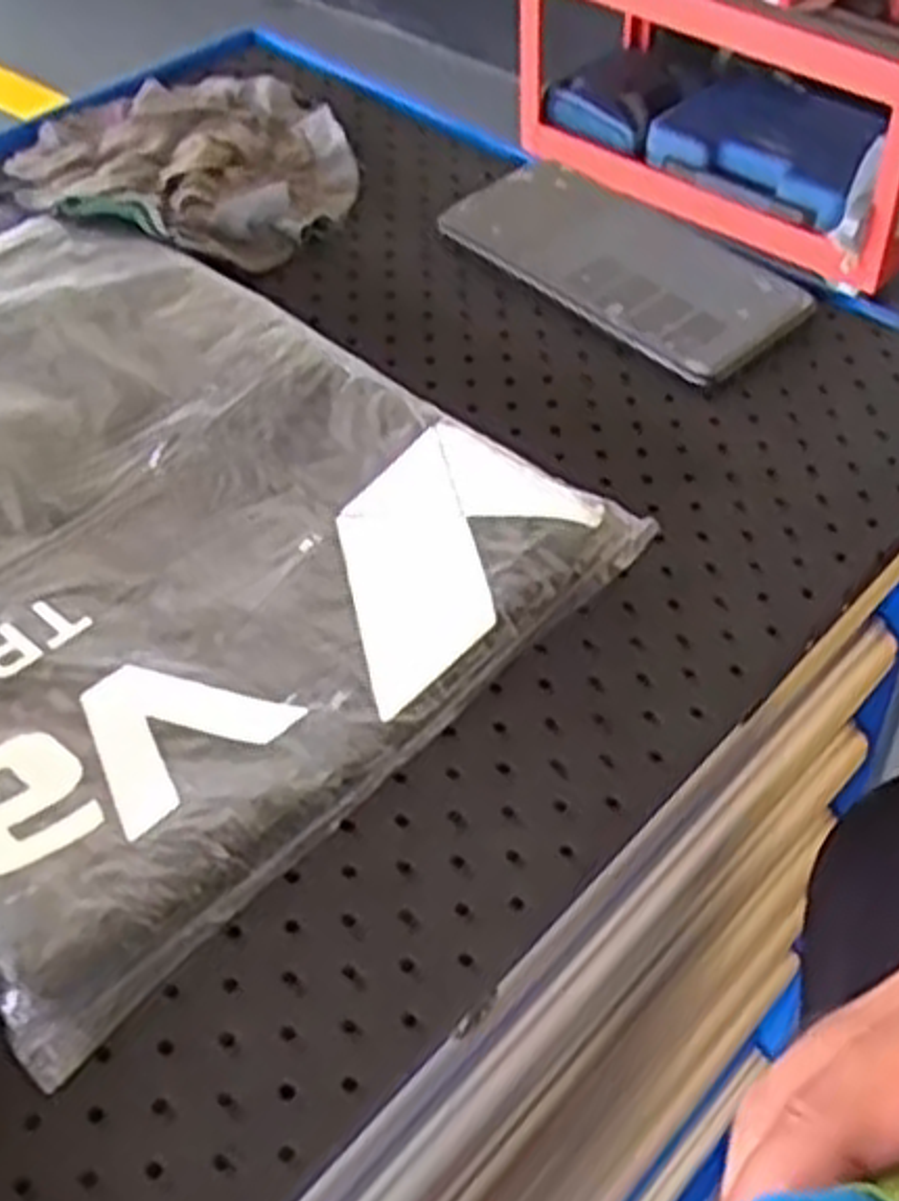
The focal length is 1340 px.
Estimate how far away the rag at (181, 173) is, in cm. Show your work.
Edges: (42, 124), (351, 211)
Physical span ≈ 15.0 cm
Apparent span = √((351 − 42)² + (211 − 124)²) = 321 px
Depth = focal length × physical span ÷ apparent span = 1340 × 15.0 ÷ 321 = 62.6 cm
